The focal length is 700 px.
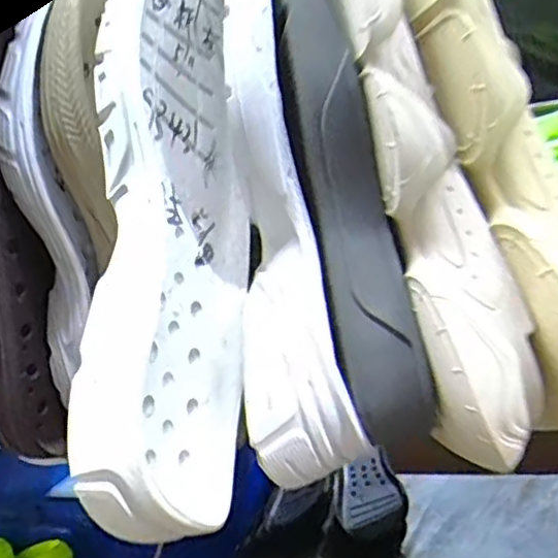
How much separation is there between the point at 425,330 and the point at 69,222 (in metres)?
0.19

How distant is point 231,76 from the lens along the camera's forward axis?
0.32m

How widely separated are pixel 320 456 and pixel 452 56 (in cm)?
19.6

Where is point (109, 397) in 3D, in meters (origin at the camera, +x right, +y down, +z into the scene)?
(-0.070, 0.049, 0.291)

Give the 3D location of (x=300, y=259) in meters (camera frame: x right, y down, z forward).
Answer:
(0.010, -0.010, 0.338)

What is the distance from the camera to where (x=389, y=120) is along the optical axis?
0.30m

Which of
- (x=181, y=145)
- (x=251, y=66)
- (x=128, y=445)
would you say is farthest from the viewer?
(x=181, y=145)

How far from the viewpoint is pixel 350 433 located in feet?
1.10

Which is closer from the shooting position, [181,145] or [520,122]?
[520,122]

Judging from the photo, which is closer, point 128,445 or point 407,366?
point 128,445

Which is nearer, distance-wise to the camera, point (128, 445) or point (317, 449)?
point (128, 445)

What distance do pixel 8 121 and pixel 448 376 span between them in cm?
24.4

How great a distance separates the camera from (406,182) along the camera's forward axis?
1.033ft

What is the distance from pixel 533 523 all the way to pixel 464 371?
787mm

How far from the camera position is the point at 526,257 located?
1.023 ft

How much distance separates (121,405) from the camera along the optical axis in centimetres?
29.1

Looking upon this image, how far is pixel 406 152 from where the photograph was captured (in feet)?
1.01

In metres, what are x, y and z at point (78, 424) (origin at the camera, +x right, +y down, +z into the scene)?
(-0.082, 0.059, 0.286)

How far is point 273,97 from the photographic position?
1.046 ft

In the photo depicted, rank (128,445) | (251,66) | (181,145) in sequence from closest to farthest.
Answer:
(128,445) → (251,66) → (181,145)

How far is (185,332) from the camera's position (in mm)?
335

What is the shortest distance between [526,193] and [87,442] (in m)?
0.22

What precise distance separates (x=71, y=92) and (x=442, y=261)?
197mm
